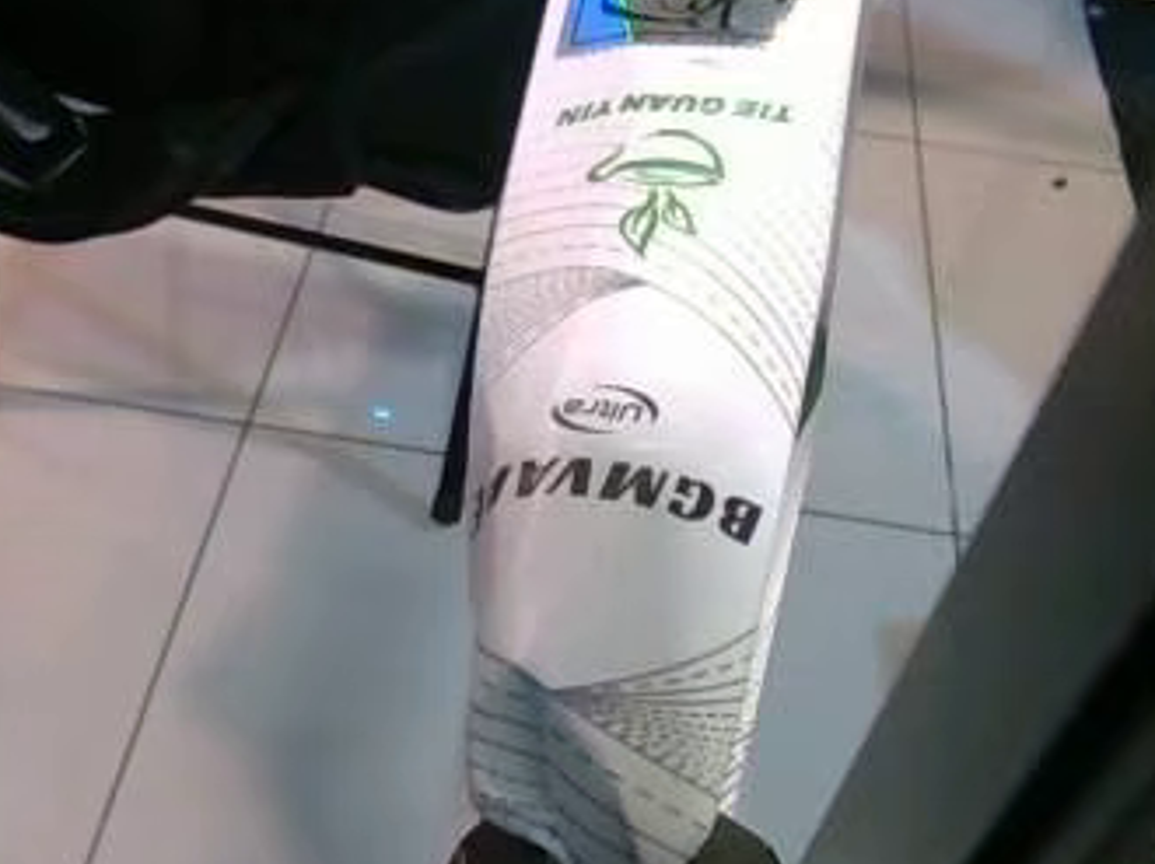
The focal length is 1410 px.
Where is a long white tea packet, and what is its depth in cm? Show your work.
Pixel: (663, 383)
Opposite edges: (477, 327), (810, 371)
Size in pixels = sqrt((810 - 477)**2 + (371 - 327)**2) = 336 px
True size ~ 2.4 cm
Distance from the camera = focal length * true size / size in pixels = 1410 * 2.4 / 336 = 10.1 cm
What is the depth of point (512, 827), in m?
0.094
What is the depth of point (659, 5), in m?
0.116
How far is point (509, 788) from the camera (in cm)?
9.4
